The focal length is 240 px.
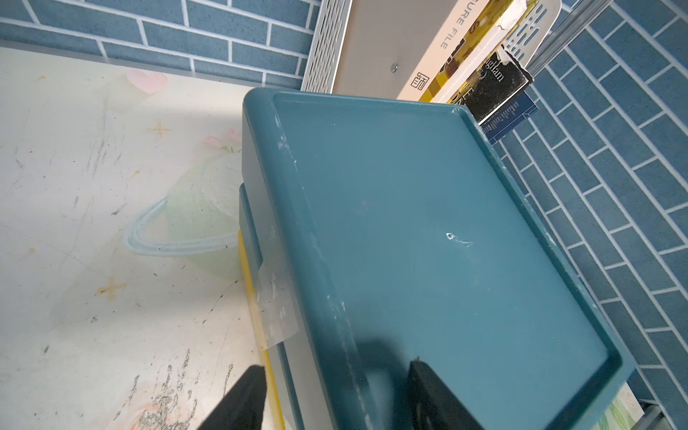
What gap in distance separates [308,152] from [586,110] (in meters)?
0.76

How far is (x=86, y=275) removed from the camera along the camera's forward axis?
25.7 centimetres

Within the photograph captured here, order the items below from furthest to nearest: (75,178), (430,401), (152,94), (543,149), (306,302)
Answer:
(543,149)
(152,94)
(75,178)
(306,302)
(430,401)

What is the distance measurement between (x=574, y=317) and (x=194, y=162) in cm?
43.5

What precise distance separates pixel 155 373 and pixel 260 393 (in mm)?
237

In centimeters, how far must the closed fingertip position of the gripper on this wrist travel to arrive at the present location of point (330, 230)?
5.2

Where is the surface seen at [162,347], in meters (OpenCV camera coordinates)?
(-0.184, 0.116, 0.254)

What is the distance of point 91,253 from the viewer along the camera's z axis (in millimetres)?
266

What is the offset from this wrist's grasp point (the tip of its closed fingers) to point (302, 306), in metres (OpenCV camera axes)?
(-0.014, -0.021, 0.003)

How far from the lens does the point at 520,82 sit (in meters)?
0.34

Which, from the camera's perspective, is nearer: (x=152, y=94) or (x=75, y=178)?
(x=75, y=178)

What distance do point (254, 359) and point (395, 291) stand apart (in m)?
0.24

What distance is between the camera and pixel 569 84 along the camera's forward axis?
57.9cm

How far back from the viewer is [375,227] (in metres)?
0.12

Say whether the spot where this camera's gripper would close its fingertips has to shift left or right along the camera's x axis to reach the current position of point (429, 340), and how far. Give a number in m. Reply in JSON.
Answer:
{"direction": "right", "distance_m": 0.040}

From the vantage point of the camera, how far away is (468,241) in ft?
0.46

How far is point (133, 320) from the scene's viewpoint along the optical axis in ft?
0.84

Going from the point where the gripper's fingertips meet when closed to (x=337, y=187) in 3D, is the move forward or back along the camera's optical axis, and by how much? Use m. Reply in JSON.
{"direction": "forward", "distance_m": 0.026}

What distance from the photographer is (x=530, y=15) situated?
0.39 meters

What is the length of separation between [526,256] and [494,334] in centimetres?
6.8

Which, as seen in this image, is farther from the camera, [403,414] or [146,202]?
[146,202]

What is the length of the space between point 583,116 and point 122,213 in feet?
2.98

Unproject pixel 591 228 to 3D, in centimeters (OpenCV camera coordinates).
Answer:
(59.4, -0.3, 55.8)

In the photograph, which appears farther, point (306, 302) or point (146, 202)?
point (146, 202)

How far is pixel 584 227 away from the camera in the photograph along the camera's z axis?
0.57 metres

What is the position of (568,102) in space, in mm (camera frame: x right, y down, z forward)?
(561, -289, 582)

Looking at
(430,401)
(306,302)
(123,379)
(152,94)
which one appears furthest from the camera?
(152,94)
